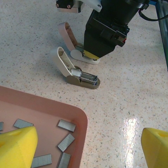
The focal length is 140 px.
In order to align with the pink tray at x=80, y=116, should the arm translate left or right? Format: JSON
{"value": "left"}
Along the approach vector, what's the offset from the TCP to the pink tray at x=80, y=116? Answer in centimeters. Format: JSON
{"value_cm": 9.5}
